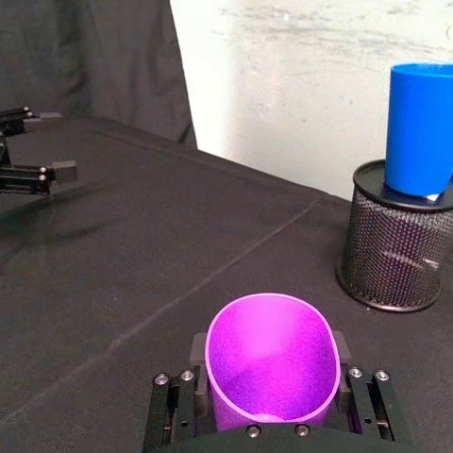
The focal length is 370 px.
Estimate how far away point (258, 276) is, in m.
0.342
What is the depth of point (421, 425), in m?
0.221
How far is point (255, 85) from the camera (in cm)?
83.8
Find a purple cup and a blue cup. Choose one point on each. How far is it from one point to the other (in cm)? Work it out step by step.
Purple cup: pixel (272, 351), depth ≈ 17.2 cm
Blue cup: pixel (435, 103), depth ≈ 22.1 cm
Offset across the image ≈ 16.7 cm
Depth offset = 22.1 - 17.2 = 4.9 cm
Total distance = √(offset across the image² + depth offset²) = √(16.7² + 4.9²) = 17.4 cm
